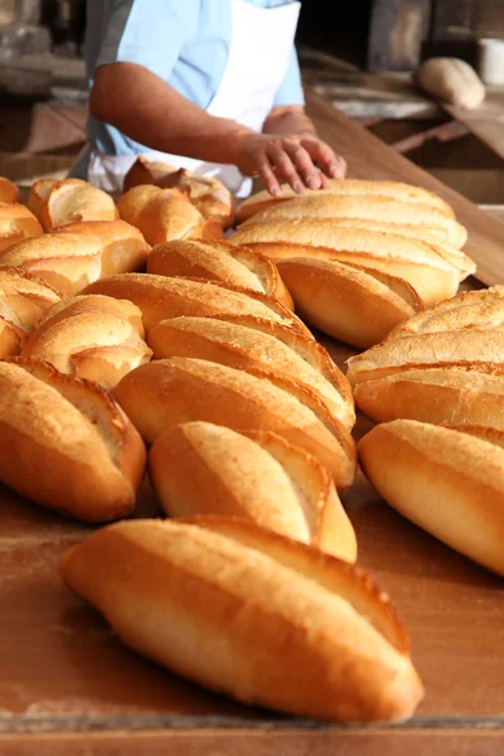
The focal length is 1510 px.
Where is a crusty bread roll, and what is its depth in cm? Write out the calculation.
Location: (250, 616)
Edges: (73, 548), (421, 684)
Size in the image = √((421 - 73)² + (684 - 548)²) = 374 px
Actual size ≈ 26.0 cm
Depth = focal length · actual size / size in the image = 1510 · 26.0 / 374 = 105.0 cm
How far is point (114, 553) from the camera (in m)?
1.080
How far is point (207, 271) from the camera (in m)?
1.461
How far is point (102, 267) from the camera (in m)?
1.518
